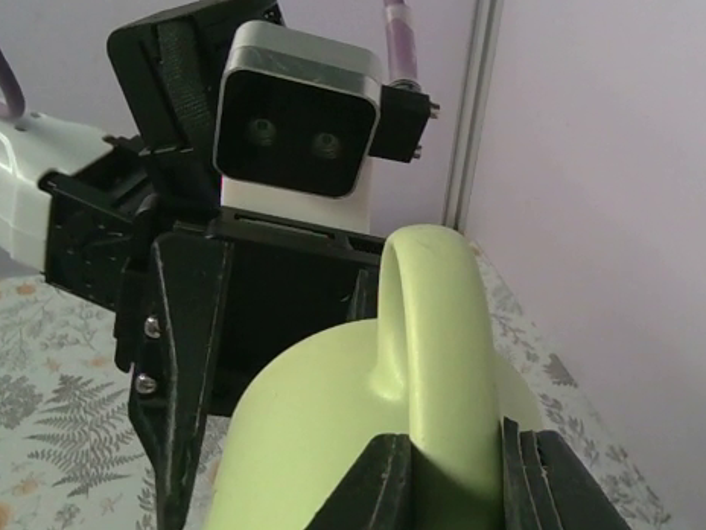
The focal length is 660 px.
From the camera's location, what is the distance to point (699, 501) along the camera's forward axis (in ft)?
1.835

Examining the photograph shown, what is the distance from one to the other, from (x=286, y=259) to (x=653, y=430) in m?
0.538

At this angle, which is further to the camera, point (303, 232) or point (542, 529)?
point (303, 232)

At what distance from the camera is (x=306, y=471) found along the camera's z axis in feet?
0.393

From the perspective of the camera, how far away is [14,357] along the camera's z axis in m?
0.744

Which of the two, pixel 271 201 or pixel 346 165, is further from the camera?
pixel 271 201

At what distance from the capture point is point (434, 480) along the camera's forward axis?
0.250 feet

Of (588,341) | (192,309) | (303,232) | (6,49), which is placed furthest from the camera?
(6,49)

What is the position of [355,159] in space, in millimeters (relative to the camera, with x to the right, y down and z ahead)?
(1, -32, 199)

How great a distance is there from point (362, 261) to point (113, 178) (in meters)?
0.163

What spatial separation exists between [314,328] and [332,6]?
0.676m

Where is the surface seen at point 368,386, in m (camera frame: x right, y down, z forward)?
(0.004, 0.024, 0.132)

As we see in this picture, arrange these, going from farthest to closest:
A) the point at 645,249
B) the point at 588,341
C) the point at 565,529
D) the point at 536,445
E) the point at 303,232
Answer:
the point at 588,341 → the point at 645,249 → the point at 303,232 → the point at 536,445 → the point at 565,529

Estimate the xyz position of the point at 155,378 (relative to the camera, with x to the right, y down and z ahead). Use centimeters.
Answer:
(-6.0, 3.5, 21.6)

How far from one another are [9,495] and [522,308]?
583 millimetres

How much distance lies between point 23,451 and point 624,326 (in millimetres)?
581

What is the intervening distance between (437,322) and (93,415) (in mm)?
655

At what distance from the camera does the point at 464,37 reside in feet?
2.841

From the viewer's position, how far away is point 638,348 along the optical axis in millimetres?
627

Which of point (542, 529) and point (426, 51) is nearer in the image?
point (542, 529)

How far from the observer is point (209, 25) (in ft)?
0.822

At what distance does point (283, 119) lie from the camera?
0.190 meters

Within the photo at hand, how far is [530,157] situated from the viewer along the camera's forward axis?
31.63 inches
